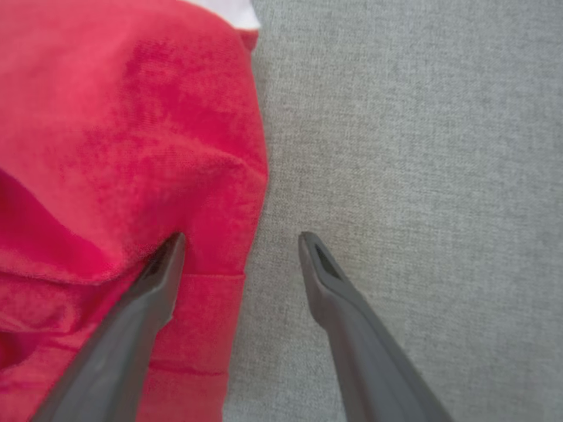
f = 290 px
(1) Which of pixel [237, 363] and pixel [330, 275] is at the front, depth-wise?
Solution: Pixel [330, 275]
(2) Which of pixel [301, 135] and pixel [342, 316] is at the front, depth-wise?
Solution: Pixel [342, 316]
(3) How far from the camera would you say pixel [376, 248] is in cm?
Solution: 11.1 centimeters
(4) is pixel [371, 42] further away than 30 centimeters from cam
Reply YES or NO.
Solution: NO
